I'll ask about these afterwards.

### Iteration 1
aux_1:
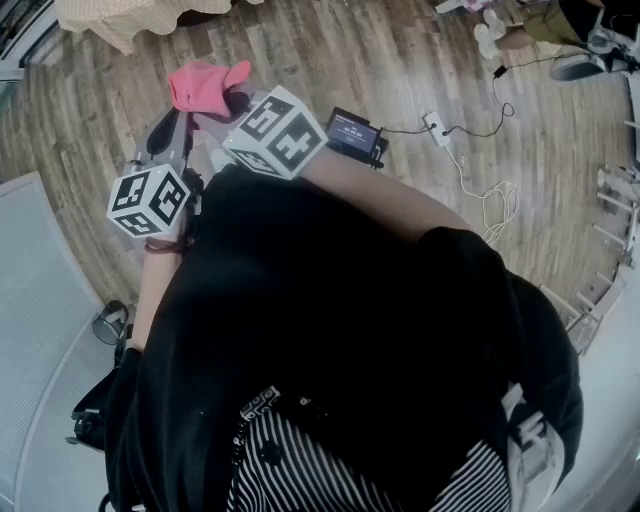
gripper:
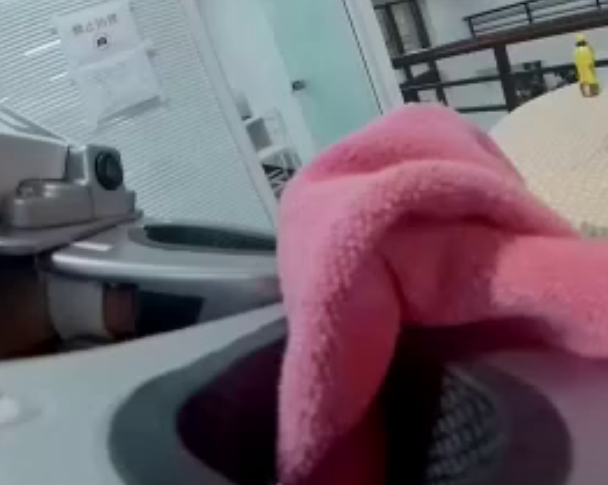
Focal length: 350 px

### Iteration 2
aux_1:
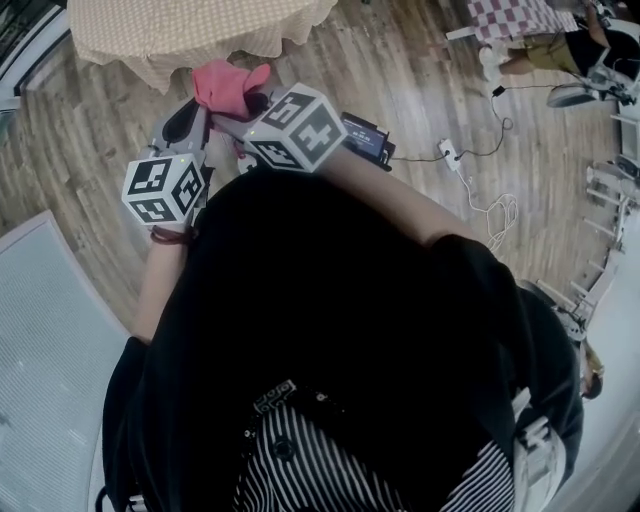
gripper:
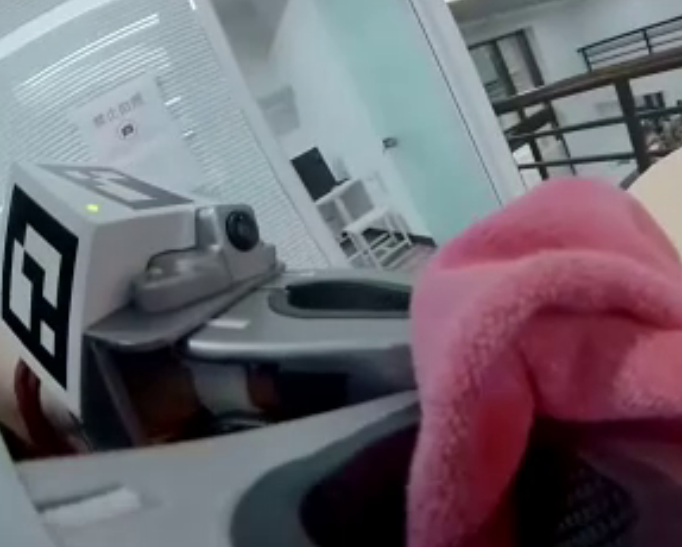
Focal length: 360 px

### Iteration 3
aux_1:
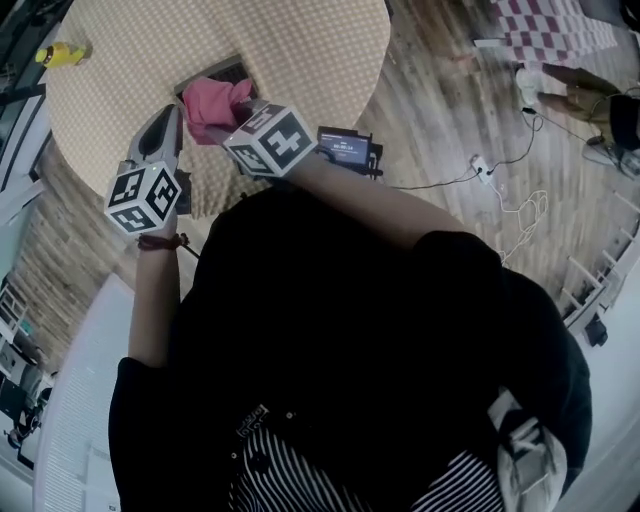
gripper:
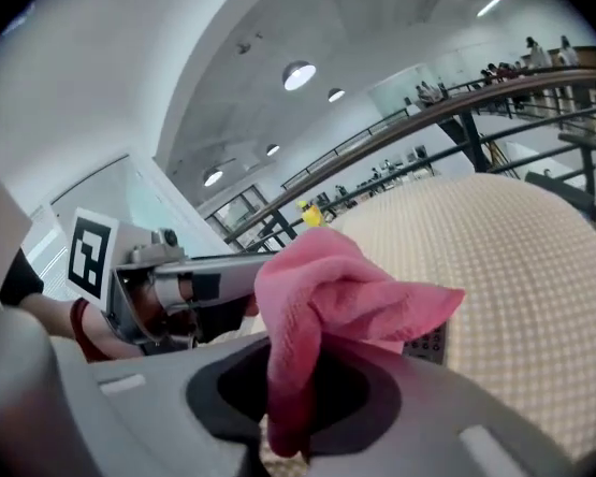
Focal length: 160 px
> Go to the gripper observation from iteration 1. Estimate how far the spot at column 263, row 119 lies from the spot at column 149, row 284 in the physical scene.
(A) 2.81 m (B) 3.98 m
B
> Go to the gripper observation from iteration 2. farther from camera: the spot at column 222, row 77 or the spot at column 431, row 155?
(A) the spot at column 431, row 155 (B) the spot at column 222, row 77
A
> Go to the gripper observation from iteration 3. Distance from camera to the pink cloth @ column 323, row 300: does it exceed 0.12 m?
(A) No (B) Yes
A
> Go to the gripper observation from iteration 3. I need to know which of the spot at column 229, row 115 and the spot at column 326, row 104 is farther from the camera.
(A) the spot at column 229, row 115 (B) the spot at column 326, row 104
B
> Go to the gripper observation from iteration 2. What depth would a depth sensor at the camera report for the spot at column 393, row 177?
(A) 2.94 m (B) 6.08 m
A
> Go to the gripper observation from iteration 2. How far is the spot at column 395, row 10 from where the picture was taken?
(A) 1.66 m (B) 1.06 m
A
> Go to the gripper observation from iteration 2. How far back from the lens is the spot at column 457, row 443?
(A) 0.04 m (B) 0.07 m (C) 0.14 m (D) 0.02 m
B
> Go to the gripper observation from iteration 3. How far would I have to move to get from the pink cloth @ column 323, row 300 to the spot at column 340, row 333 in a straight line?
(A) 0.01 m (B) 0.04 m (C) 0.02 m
C
